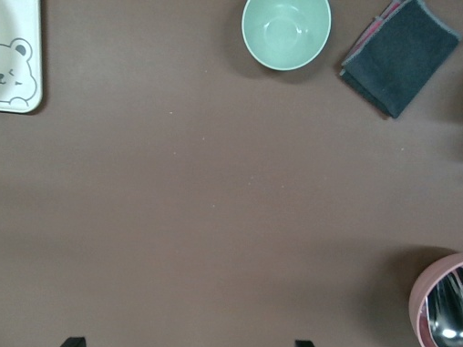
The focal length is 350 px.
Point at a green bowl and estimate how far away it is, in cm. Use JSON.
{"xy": [285, 32], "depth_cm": 52.3}
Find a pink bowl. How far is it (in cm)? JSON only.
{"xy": [452, 263], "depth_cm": 53.0}
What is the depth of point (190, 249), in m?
0.61
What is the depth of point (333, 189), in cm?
58.0
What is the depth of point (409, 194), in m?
0.58
